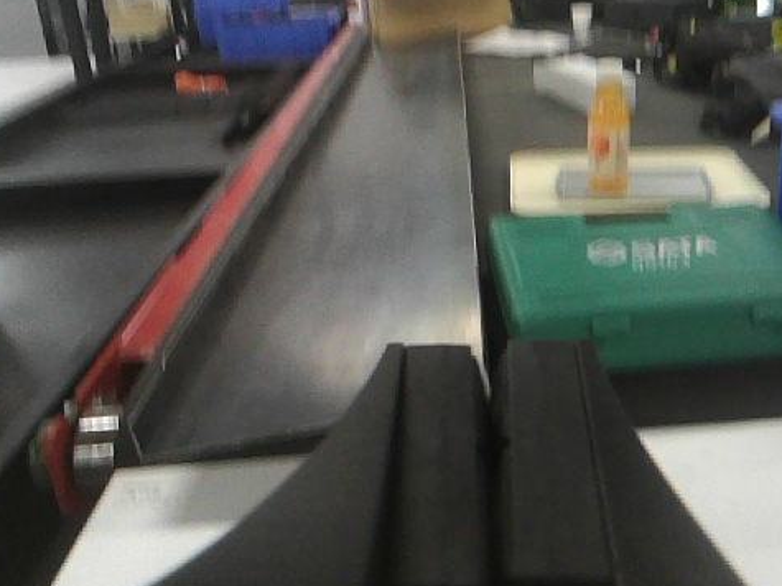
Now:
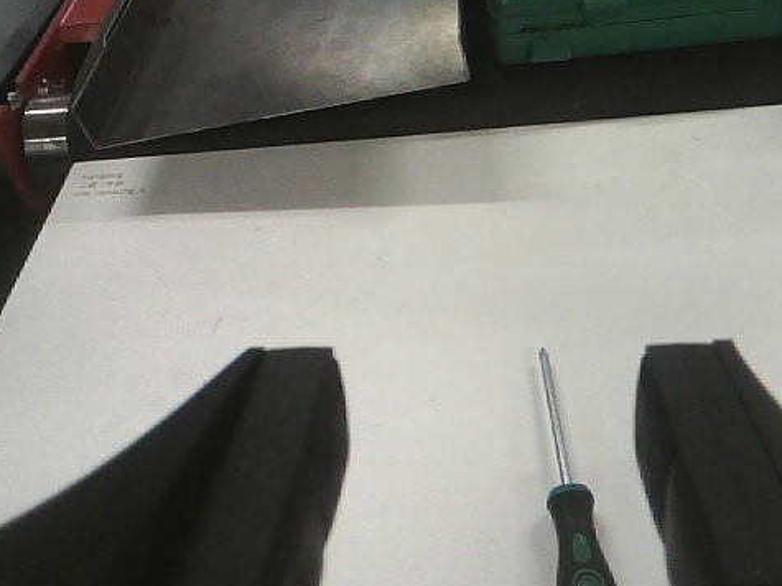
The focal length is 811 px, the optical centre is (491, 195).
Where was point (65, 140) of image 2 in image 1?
[111, 450]
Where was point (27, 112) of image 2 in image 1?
[80, 421]
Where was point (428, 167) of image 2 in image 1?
hidden
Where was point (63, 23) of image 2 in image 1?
[123, 340]
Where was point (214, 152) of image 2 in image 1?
[249, 462]
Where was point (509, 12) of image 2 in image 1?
[526, 332]
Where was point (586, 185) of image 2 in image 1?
hidden
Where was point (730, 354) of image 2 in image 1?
on the gripper
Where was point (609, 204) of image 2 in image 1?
hidden
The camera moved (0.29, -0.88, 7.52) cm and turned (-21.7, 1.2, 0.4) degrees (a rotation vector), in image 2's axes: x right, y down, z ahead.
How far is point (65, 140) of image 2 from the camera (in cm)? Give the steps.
In image 1: (111, 450)
Lens distortion: small
Corrected for the turn = (111, 450) rotated by (21.7, -1.2, -0.4) degrees = (108, 138)
Parallax in x = 108 − 65 = 43 px
Pixels from centre = 108 − 491 = -383 px
Depth = (focal length × move right − pixels from centre × move ahead) ÷ parallax = (811 × 0.29 − (-383) × 7.52) ÷ 43 = (235.19 − (-2880.16)) ÷ 43 = 3115.35 ÷ 43 = 72.5 cm
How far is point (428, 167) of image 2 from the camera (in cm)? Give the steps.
In image 1: hidden, so can't triangulate
Estimated depth ≈ 67.9 cm
